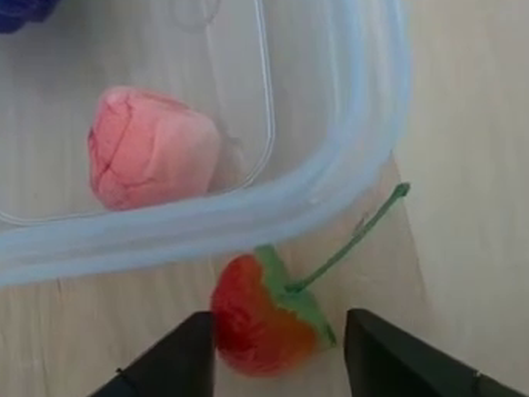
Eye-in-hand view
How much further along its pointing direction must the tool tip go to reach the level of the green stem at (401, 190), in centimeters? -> 1.7 cm.
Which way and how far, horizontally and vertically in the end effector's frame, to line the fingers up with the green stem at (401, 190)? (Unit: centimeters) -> Right by 2.9 cm and up by 2.7 cm.
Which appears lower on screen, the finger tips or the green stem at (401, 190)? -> The finger tips.
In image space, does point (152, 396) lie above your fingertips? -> No.
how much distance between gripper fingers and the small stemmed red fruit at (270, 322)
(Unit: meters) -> 0.008 m.
